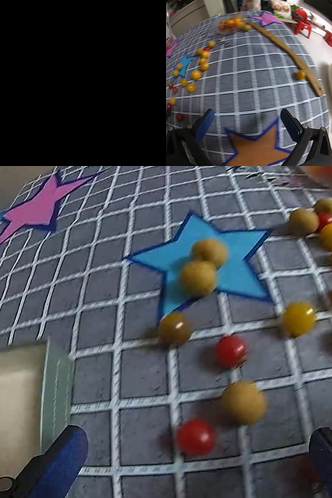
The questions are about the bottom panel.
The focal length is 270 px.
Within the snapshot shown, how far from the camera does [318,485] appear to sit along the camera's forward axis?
0.367 feet

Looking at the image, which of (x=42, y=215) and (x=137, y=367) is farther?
(x=42, y=215)

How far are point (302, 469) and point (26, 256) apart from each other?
0.35 meters

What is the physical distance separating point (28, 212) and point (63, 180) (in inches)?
3.54

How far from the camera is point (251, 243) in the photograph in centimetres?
21.1

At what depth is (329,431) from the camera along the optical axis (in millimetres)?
87

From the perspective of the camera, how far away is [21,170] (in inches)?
53.99

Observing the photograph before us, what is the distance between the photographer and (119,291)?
0.22 m

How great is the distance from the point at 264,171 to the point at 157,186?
135 mm

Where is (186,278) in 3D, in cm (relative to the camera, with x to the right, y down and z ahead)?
(1.4, -3.7, 18.2)

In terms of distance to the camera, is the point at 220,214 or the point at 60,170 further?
the point at 60,170

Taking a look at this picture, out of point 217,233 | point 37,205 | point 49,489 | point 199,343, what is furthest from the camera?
point 37,205

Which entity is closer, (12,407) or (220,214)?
(12,407)

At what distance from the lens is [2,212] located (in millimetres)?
1513

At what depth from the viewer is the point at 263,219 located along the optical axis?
225 mm

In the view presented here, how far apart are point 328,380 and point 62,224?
0.33 m

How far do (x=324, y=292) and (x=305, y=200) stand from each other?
5.15 inches

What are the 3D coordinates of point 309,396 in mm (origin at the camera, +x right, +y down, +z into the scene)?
(86, 38, 140)

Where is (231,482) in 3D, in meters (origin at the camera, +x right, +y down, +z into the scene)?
(0.035, 0.083, 0.127)

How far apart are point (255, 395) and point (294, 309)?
2.47 inches

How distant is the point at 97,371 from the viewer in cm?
18.3

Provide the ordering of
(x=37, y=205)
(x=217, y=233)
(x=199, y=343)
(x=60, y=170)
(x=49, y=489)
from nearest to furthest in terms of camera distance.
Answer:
(x=49, y=489) < (x=199, y=343) < (x=217, y=233) < (x=37, y=205) < (x=60, y=170)

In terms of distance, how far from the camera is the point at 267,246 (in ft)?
0.68
